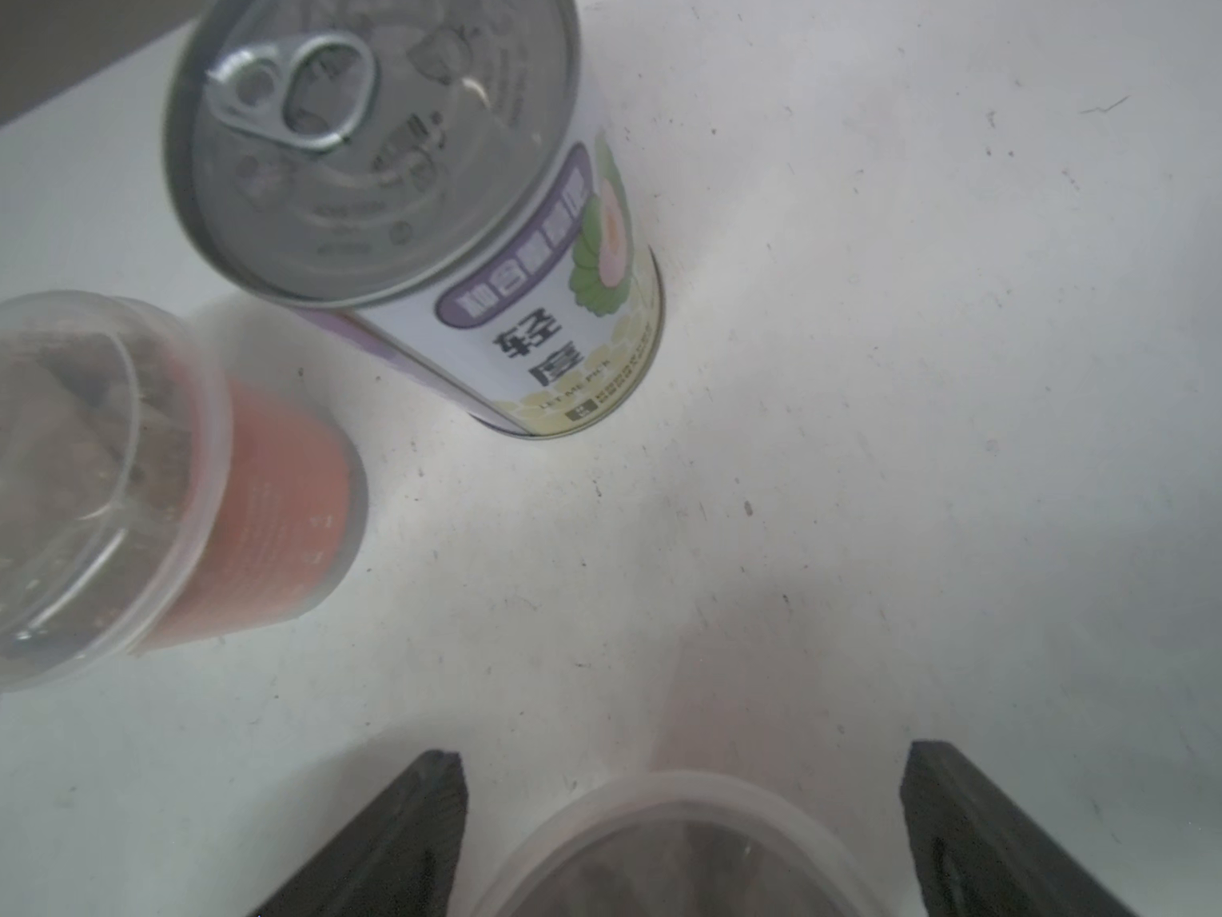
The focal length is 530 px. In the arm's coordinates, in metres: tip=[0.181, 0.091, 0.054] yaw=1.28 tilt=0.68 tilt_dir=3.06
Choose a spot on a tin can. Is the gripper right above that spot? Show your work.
Tin can: at (395, 179)
Spot straight below the gripper: (686, 702)
Offset right in the picture ≈ -0.040 m
Offset up in the picture ≈ 0.090 m
Picture right, in the arm's axes = (cos(yaw), sin(yaw)) = (cos(1.28), sin(1.28)) = (0.287, 0.958)
Picture up, in the arm's axes = (-sin(yaw), cos(yaw)) = (-0.958, 0.287)
Move = offset right * picture right + offset up * picture up = -0.040 * (0.287, 0.958) + 0.090 * (-0.958, 0.287) = (-0.098, -0.012) m
Goal = tip + move = (0.181, 0.091) + (-0.098, -0.012) = (0.083, 0.079) m
Distance to move = sqrt((-0.098)^2 + (-0.012)^2) = 0.099 m
Lined up (within 0.02 m)? 0.099 >= 0.02, so no
